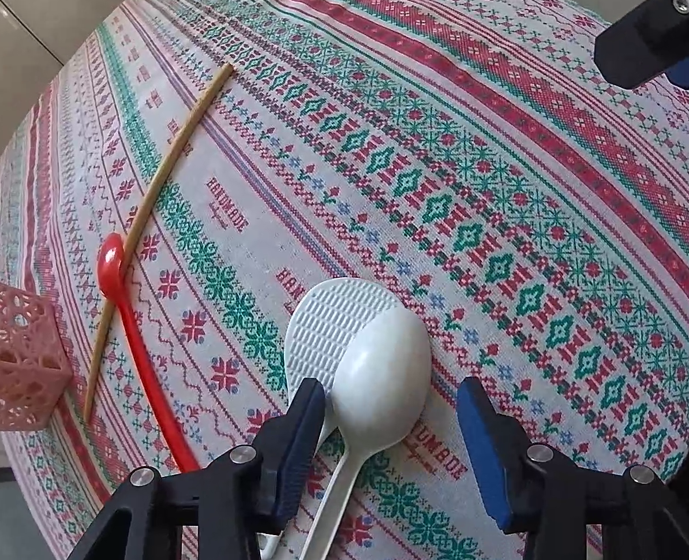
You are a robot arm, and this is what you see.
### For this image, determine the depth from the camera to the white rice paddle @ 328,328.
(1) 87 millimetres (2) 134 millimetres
(2) 134 millimetres

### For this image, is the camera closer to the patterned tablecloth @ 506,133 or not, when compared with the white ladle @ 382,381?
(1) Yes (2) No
(2) No

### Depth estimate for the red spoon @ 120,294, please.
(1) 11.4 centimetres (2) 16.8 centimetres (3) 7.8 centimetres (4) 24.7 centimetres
(2) 16.8 centimetres

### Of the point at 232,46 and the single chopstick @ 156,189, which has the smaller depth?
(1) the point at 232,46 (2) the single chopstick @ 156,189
(2) the single chopstick @ 156,189

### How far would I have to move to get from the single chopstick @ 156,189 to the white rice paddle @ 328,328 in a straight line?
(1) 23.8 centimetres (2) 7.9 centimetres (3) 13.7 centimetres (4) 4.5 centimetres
(3) 13.7 centimetres

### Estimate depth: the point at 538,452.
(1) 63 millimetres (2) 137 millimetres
(1) 63 millimetres

